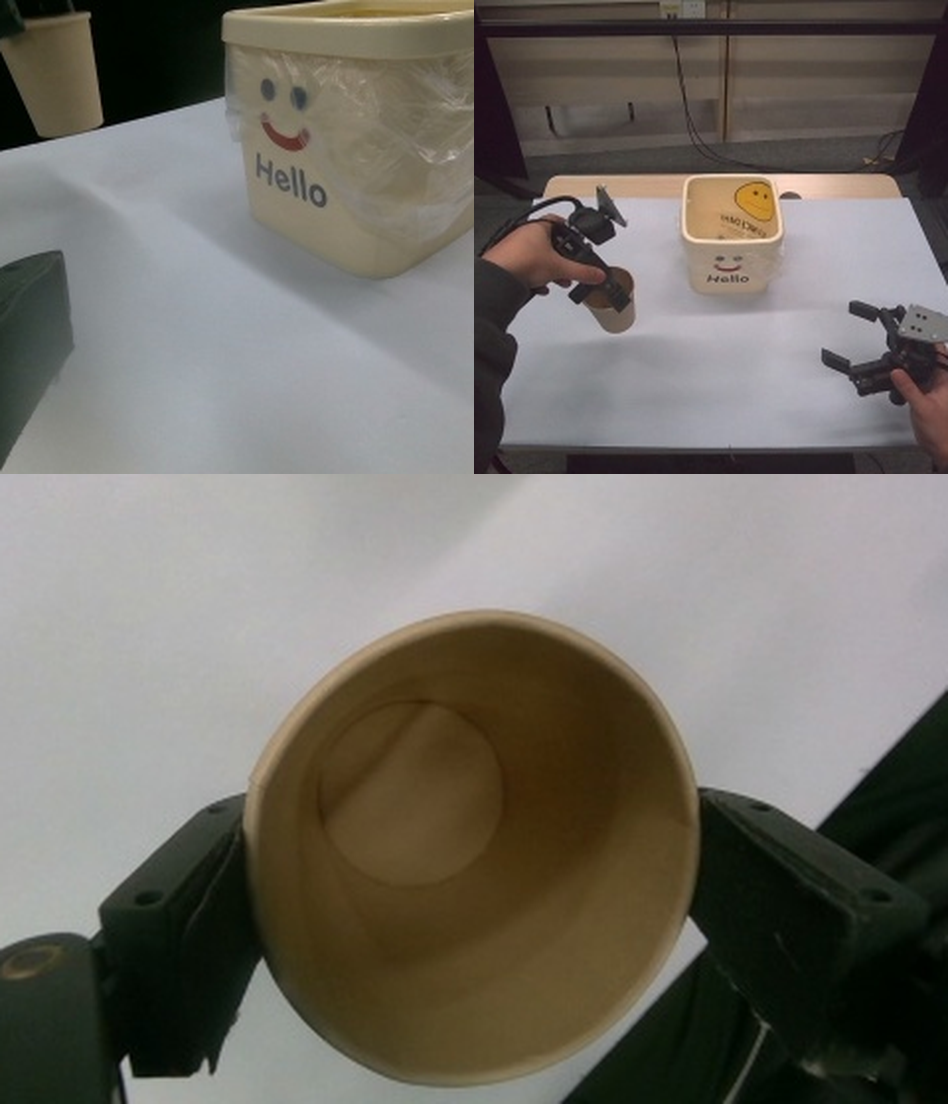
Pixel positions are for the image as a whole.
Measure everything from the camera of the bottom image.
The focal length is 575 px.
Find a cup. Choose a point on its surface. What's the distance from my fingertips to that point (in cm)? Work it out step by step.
Where the fingertips would meet: pixel (474, 826), depth ≈ 11.4 cm
Cup: pixel (474, 854), depth ≈ 16.3 cm
Ahead = object depth - fingertip depth = 16.3 - 11.4 = 4.9 cm
Right of the fingertips ≈ 0.4 cm
Down from the fingertips ≈ 1.1 cm
Straight-line distance = √(ahead² + right² + down²) = √(4.9² + 0.4² + 1.1²) = 5.0 cm
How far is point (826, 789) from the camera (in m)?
0.274
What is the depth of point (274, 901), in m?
0.080
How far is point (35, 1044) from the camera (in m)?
0.051
